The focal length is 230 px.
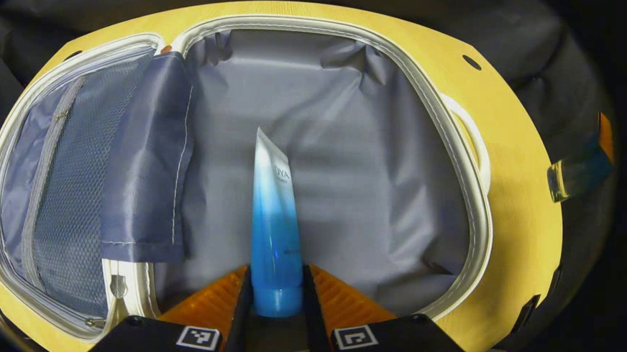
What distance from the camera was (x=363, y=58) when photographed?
20.3 cm

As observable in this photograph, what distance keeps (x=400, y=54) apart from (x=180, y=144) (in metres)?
0.21

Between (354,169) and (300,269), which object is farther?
(354,169)

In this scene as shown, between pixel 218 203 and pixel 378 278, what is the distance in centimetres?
14.1

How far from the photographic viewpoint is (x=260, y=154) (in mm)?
145

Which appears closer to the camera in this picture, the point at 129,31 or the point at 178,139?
the point at 178,139

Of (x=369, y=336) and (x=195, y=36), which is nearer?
(x=369, y=336)

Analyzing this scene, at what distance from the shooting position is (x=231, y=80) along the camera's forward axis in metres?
0.19

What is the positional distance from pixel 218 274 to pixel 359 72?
0.25m

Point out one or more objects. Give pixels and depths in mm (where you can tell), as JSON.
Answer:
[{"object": "white suitcase handle", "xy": [473, 128]}, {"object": "blue-and-white tube", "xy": [272, 215], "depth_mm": 130}]

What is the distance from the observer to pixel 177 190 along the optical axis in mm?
122

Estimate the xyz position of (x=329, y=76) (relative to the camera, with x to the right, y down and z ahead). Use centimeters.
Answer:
(2.0, -11.7, 21.7)

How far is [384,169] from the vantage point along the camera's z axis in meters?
0.20

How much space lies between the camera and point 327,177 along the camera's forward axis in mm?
183

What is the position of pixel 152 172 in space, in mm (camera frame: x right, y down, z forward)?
(-89, -2, 105)

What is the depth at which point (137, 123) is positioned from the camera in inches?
4.11

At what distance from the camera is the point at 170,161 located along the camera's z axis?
4.74 inches

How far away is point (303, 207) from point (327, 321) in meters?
0.10
